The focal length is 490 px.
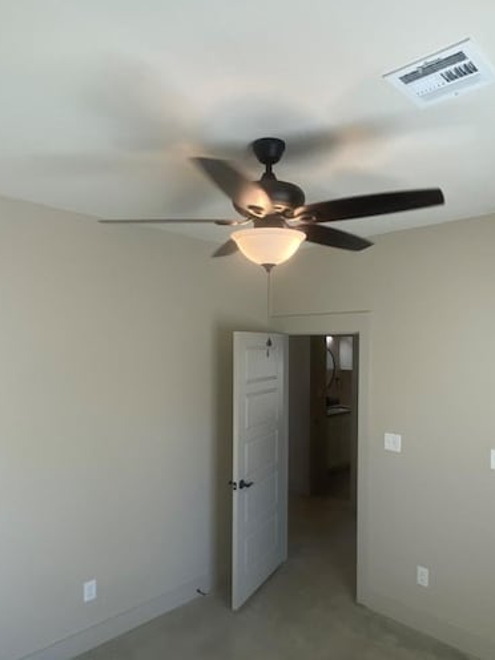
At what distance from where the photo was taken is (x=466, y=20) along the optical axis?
126cm

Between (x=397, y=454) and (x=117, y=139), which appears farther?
(x=397, y=454)

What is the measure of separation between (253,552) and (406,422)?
1.56 m

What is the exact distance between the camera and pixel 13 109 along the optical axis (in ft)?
5.85

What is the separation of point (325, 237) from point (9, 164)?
1456 millimetres

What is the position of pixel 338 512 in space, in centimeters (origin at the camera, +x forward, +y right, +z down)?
(551, 108, 217)

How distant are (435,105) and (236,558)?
3.07 m

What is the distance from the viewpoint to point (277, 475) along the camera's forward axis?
13.4 feet

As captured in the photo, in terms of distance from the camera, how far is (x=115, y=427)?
320cm

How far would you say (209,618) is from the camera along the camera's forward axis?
3.33 meters

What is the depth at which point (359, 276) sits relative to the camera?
11.8ft

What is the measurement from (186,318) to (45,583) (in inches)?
76.1

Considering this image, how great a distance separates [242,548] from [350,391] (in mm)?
4316

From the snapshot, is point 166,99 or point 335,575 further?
point 335,575

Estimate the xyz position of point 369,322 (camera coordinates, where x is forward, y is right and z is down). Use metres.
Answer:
(3.52, 0.90, -0.04)

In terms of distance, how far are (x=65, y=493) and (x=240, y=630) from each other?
1513 millimetres

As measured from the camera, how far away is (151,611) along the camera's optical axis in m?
3.33

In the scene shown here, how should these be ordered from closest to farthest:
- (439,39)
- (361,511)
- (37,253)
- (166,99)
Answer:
(439,39) → (166,99) → (37,253) → (361,511)

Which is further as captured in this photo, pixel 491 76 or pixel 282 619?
pixel 282 619

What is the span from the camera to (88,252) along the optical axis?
3.09 metres

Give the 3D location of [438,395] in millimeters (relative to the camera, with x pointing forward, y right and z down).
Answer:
(3141, 1271, 449)

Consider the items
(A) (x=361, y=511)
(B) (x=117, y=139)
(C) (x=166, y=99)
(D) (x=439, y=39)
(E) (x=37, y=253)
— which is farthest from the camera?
(A) (x=361, y=511)

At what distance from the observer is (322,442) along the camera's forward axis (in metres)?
6.28
